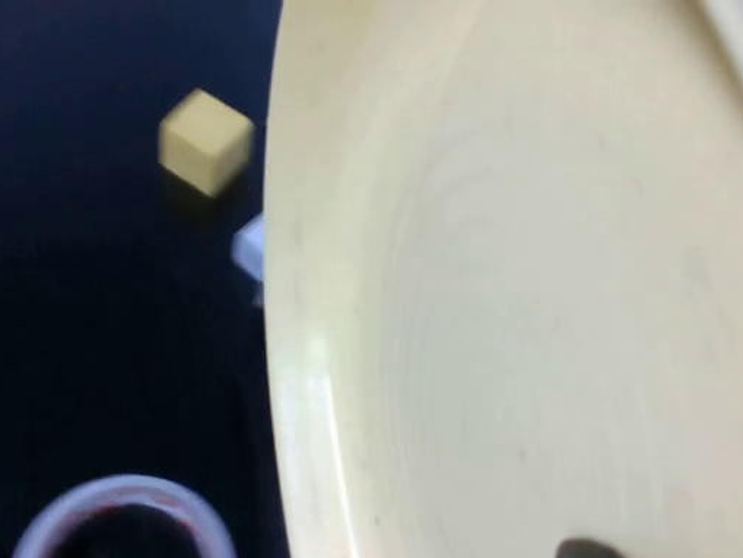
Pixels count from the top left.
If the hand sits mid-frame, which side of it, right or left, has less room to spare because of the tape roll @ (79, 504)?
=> Left
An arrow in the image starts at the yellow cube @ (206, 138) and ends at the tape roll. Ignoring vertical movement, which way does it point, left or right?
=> Left
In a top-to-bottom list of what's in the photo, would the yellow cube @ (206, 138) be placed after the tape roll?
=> No
